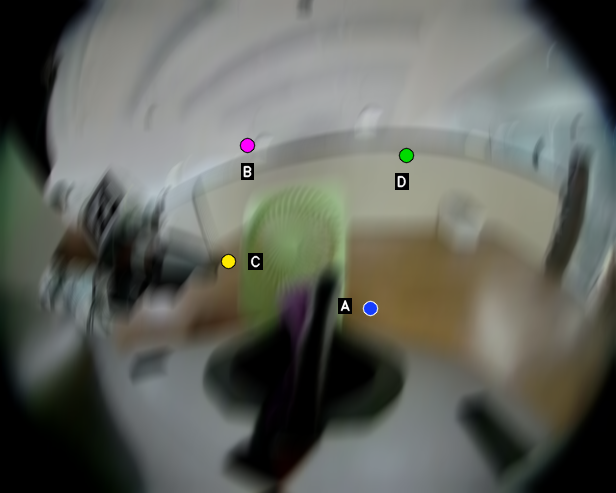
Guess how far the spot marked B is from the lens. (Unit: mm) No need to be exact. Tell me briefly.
Close to 4502 millimetres.
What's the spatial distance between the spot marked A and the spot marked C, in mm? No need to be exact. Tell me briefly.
My estimate is 342 millimetres.
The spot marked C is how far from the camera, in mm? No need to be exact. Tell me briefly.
Roughly 347 millimetres from the viewpoint.
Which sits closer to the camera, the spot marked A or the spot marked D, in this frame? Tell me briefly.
I'd say the spot marked A.
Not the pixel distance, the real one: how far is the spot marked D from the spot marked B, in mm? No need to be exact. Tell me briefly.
About 6047 millimetres.
